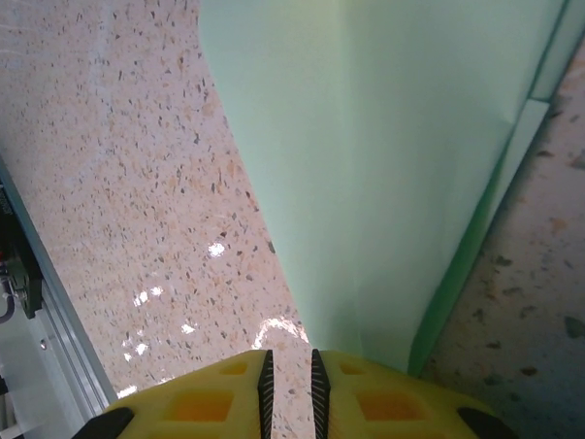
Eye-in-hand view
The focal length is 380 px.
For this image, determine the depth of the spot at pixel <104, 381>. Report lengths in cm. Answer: Depth: 25.2 centimeters.
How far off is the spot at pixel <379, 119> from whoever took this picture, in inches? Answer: It's 3.1 inches away.
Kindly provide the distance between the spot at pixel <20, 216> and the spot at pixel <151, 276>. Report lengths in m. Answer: Looks like 0.258 meters.
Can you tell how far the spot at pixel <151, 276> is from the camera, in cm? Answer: 16.8 centimeters or so.
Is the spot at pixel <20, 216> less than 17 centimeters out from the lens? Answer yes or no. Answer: No
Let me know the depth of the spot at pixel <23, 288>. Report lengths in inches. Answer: It's roughly 13.3 inches from the lens.
